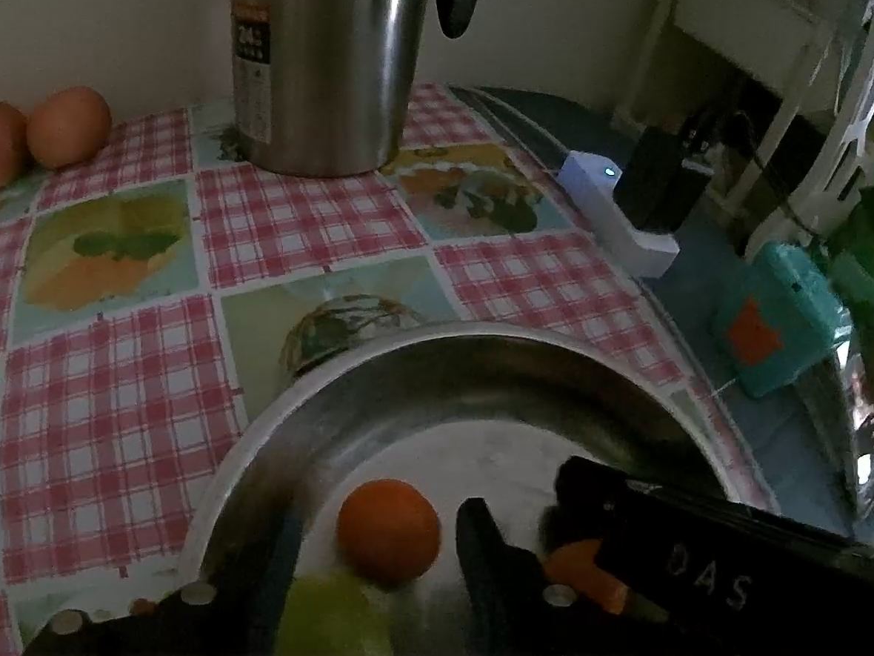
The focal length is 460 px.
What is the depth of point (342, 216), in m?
0.261
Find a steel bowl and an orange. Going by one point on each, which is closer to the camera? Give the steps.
Steel bowl: pixel (441, 348), depth ≈ 18.2 cm
Orange: pixel (389, 528), depth ≈ 14.1 cm
Comparison: 14.1 < 18.2
Answer: orange
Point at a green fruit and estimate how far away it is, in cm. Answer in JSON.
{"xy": [332, 652], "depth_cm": 11.7}
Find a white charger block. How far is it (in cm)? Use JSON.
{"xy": [644, 251], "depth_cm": 25.8}
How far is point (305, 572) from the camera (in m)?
0.156
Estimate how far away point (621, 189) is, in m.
0.264
